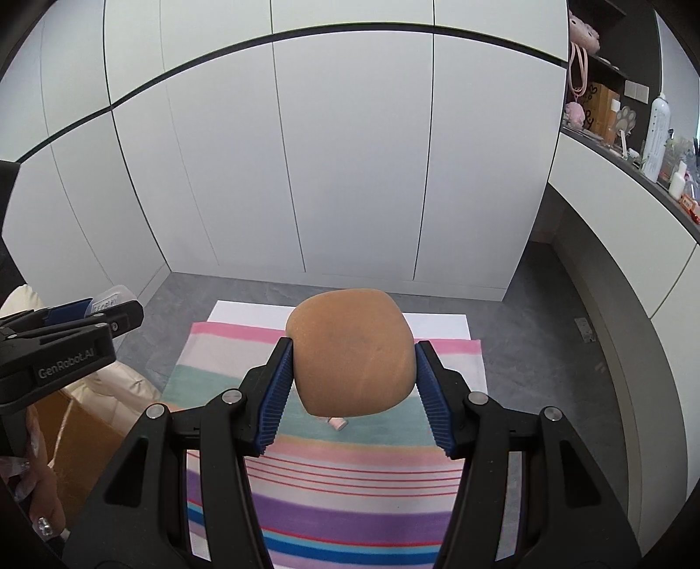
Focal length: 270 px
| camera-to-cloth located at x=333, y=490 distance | 0.288 m |
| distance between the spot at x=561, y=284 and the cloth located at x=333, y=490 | 1.492 m |
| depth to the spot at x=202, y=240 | 1.151 m |
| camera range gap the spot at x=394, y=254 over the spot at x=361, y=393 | 0.936 m |
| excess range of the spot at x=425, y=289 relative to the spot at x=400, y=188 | 0.289 m |
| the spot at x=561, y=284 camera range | 1.165 m |
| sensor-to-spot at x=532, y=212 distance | 0.797 m |
